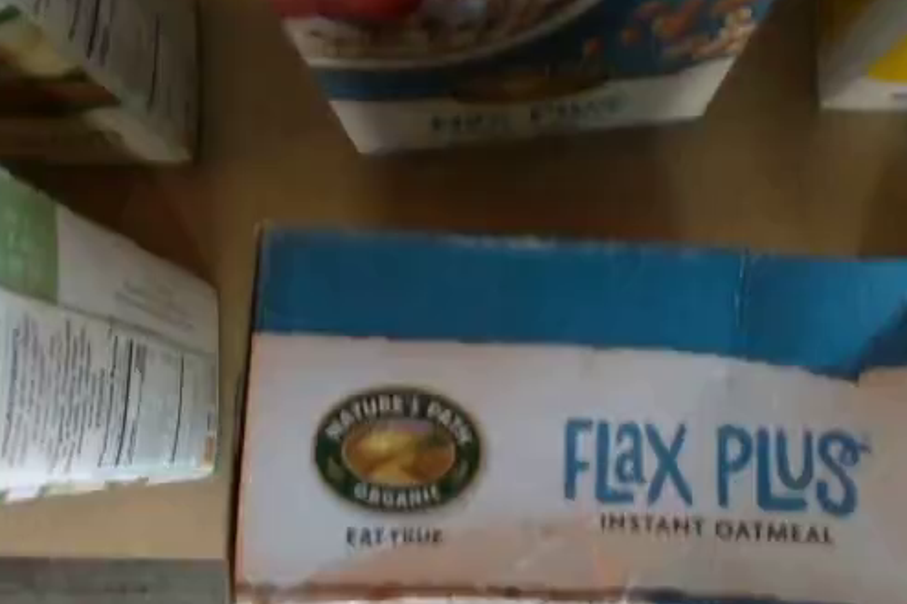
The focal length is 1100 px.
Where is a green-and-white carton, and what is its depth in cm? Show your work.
Location: (43, 355)
Edges: (44, 193), (44, 492)
Size in the image = 492 - 193 = 299 px
Physical size ~ 6.4 cm
Depth = focal length * physical size / size in the image = 1100 * 6.4 / 299 = 23.5 cm
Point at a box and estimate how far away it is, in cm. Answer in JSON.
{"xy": [606, 428], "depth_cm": 19.7}
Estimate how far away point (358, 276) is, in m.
0.199
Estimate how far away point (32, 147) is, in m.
0.368
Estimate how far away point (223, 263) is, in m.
0.399
